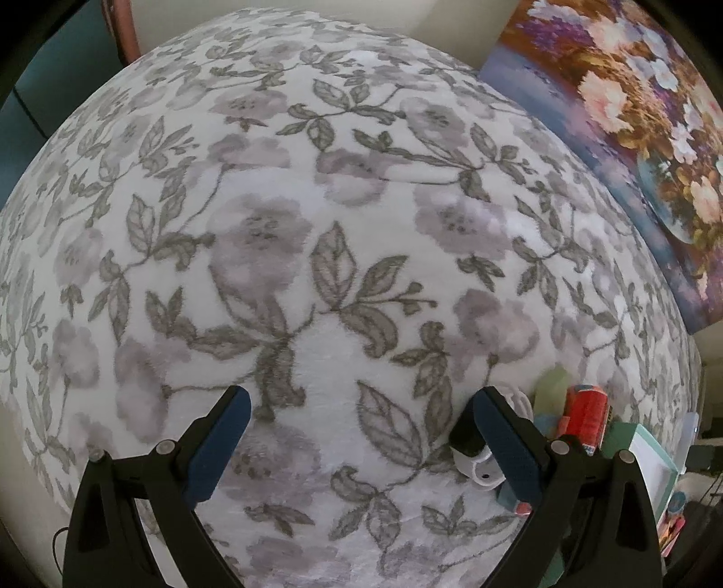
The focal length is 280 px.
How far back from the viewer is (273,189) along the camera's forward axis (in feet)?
0.527

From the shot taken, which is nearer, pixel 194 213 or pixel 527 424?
pixel 527 424

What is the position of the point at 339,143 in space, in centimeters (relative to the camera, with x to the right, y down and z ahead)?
(-1.5, -12.3, 17.8)

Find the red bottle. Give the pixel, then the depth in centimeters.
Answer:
(585,415), 11.9 centimeters

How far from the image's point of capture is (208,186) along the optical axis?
15.6cm

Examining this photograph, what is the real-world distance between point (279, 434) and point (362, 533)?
0.257 feet

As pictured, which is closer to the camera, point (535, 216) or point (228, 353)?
point (228, 353)

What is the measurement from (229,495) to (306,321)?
0.112 m

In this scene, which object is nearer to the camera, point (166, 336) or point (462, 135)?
point (166, 336)

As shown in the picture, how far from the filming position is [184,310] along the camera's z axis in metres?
0.138

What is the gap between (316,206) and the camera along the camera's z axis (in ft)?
0.533

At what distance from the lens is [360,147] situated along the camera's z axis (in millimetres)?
180

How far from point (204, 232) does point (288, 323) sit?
81 millimetres

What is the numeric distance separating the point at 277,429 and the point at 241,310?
0.067m

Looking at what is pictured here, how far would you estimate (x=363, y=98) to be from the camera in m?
0.197

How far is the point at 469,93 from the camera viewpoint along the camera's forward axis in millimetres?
227

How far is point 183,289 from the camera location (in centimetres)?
14.0

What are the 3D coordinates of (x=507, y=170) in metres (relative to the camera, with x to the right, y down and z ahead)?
(0.132, -0.125, 0.200)

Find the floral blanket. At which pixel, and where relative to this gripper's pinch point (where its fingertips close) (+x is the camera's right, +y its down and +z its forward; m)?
[316, 225], offset (-0.026, -0.086, 0.029)

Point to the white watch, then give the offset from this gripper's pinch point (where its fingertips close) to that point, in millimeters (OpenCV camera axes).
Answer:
[478,461], offset (62, 43, -11)
